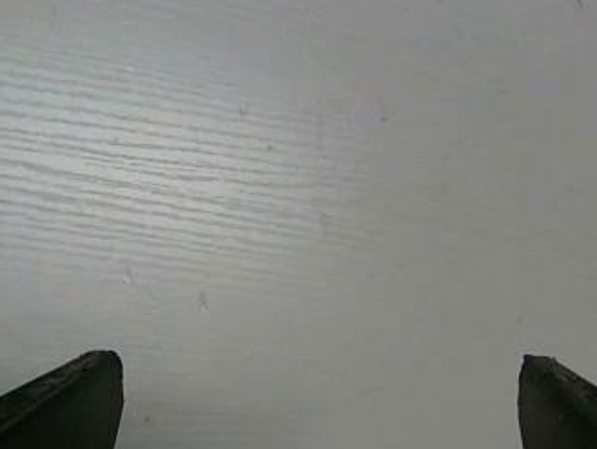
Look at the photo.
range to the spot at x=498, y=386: 35.1 cm
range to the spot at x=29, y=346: 27.3 cm
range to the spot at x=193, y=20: 30.6 cm
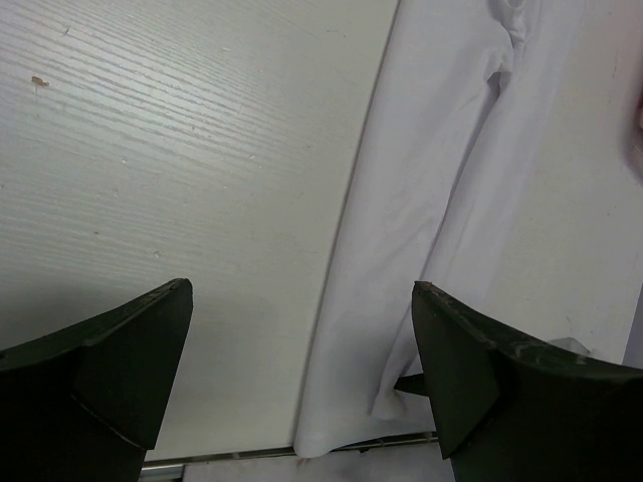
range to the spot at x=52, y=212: 20.3 cm
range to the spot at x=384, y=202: 32.2 cm
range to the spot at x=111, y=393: 9.3 cm
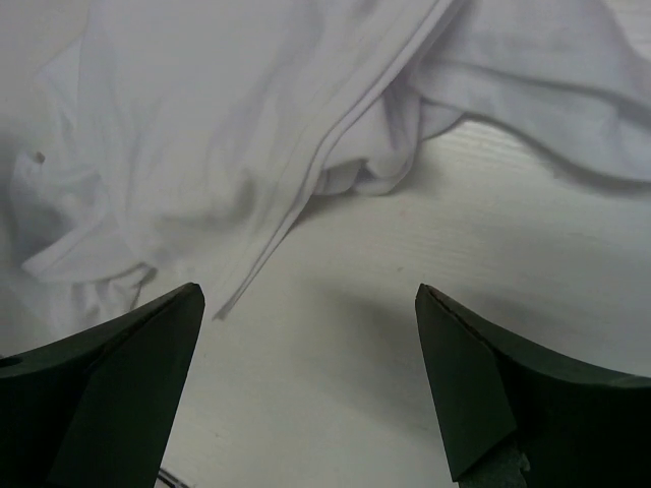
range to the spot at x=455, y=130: 20.0 cm
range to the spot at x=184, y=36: 26.7 cm
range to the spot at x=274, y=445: 28.9 cm
